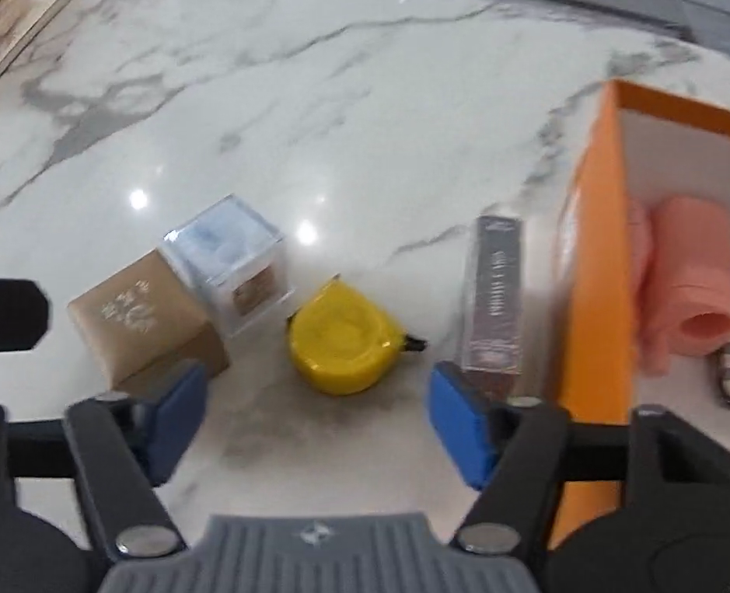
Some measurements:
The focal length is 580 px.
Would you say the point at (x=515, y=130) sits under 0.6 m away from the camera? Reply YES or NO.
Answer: YES
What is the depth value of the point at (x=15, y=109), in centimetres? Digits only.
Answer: 43.6
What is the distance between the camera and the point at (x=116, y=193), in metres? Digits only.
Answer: 0.376
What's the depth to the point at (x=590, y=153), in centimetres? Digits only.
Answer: 28.4
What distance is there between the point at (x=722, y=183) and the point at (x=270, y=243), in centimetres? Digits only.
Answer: 25.7
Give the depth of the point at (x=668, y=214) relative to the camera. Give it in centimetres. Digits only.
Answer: 30.2
